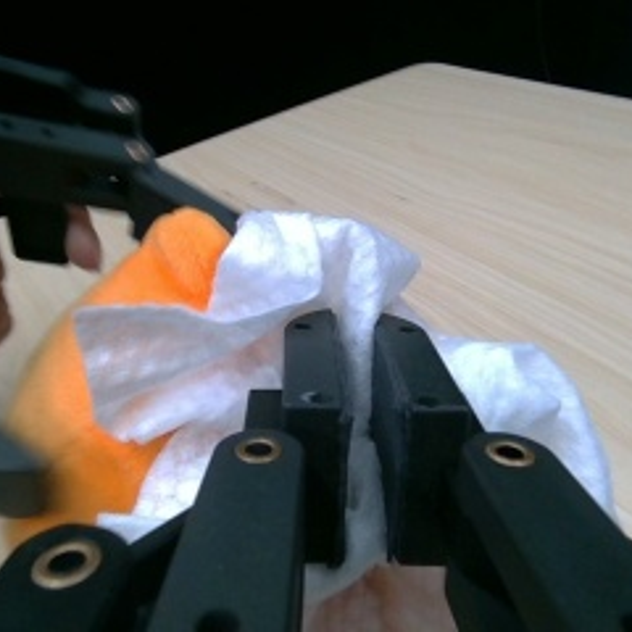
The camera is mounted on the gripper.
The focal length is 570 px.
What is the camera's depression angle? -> 38 deg
